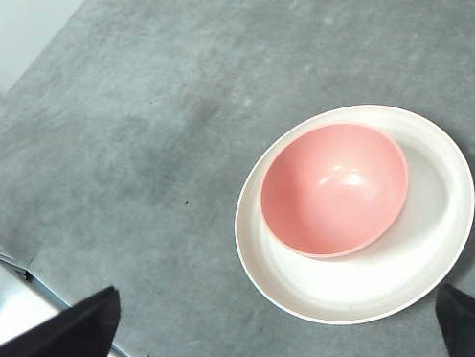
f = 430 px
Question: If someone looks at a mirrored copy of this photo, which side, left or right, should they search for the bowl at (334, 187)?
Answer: left

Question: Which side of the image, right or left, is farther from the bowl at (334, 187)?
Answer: left

